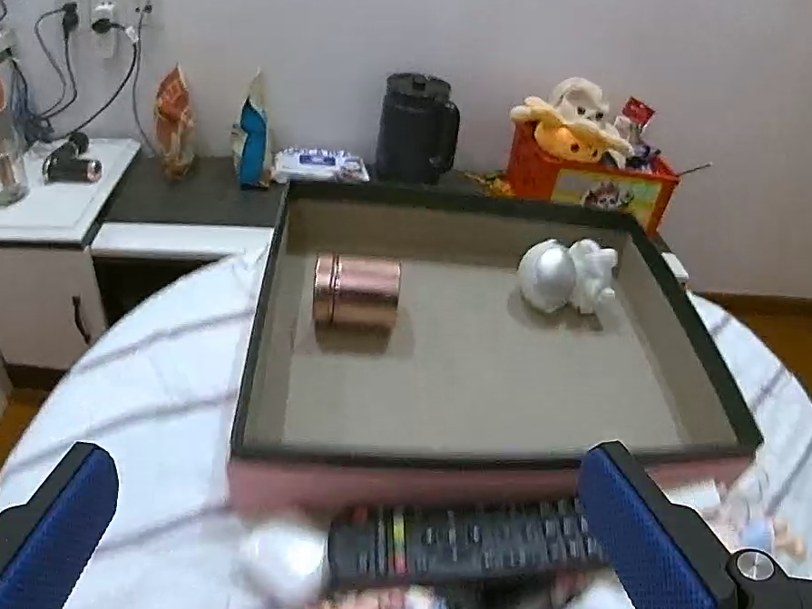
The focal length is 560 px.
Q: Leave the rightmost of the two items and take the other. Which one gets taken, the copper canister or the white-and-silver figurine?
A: the copper canister
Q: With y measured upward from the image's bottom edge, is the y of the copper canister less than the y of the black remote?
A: no
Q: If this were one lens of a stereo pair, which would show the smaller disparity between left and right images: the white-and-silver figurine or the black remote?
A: the white-and-silver figurine
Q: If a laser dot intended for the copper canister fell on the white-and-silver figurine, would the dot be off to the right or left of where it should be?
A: right
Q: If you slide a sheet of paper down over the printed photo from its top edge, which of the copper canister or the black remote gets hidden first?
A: the copper canister
